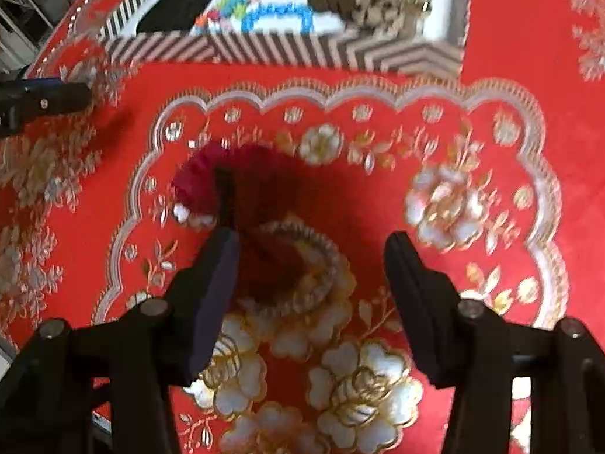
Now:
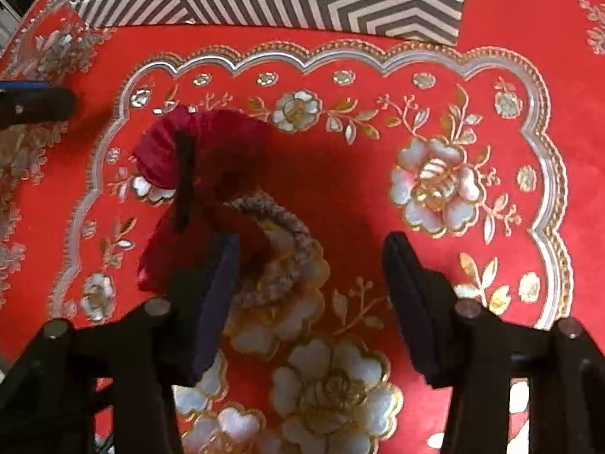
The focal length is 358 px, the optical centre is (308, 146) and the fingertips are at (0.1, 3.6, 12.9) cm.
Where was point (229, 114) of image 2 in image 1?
[262, 149]
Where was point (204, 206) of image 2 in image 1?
[245, 230]
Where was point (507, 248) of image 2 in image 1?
[506, 258]
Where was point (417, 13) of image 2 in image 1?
[425, 54]
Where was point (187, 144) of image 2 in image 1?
[224, 177]
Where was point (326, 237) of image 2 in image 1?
[352, 254]
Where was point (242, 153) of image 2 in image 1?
[275, 183]
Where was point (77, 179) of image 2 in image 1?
[115, 206]
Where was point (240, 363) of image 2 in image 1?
[279, 366]
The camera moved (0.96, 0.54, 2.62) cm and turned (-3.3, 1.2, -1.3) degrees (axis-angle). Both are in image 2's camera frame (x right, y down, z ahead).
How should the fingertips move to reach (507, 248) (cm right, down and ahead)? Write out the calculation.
Same point in image 1: (506, 258)
Lens distortion: too large to triangulate
Depth by eye ≈ 13.8 cm
Right of the camera ≈ 8.9 cm
Down from the camera ≈ 4.6 cm
From the fingertips = (right, down, depth) - fingertips = (8.9, 4.6, 13.8) - (0.1, 3.6, 12.9) = (8.8, 1.0, 0.9) cm
Is that point where the fingertips would close? no
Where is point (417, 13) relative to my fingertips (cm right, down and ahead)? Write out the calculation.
Same point in image 1: (425, 54)
Lens distortion: too large to triangulate
Depth by eye ≈ 17.8 cm
Right of the camera ≈ 5.9 cm
Down from the camera ≈ -7.2 cm
From the fingertips = (right, down, depth) - fingertips = (5.9, -7.2, 17.8) - (0.1, 3.6, 12.9) = (5.8, -10.8, 4.9) cm
Is that point where the fingertips would close? no
